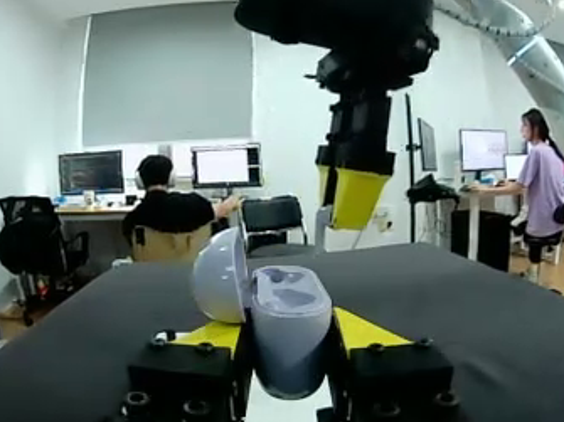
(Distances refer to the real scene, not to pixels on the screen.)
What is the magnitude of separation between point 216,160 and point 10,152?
159.4cm

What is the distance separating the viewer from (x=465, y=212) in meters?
2.315

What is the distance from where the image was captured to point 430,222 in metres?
2.699

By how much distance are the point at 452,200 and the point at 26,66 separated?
11.436 ft

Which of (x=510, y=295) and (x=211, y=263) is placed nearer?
(x=211, y=263)

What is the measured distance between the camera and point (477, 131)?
2.492 metres

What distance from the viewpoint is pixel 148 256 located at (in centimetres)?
159.6

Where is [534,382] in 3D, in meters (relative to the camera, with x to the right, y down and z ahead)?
(0.202, 0.146, 0.209)

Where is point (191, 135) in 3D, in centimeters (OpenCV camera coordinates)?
(-74.3, -60.8, 277.5)

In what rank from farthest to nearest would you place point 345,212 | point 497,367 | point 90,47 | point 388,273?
point 90,47 → point 388,273 → point 497,367 → point 345,212

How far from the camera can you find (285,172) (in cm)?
290.3

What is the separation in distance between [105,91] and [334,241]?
236.7 cm

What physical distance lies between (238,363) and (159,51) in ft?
10.190

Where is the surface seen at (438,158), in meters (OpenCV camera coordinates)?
(1.365, -0.436, 2.857)

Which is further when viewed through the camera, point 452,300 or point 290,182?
point 290,182

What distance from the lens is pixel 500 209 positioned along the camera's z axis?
2950 millimetres

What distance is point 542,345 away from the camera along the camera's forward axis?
0.842 feet

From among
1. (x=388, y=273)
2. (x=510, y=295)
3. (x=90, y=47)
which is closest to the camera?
(x=510, y=295)

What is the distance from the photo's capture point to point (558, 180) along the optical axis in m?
1.718

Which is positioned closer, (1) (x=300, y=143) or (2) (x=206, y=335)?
(2) (x=206, y=335)

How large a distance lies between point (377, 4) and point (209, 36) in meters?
2.961

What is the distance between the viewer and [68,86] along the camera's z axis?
8.553ft

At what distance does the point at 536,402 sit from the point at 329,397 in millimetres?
161
